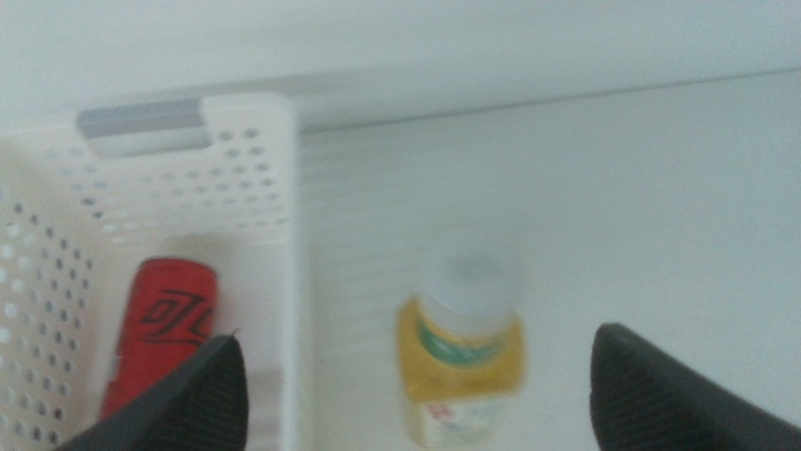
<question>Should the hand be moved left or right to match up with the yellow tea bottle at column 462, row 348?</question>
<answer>right</answer>
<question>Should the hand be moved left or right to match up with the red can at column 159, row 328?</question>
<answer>left</answer>
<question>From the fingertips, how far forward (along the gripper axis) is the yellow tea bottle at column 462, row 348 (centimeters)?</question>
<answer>9.1cm</answer>
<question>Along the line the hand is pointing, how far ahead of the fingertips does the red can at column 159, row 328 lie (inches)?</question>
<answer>8.2in</answer>
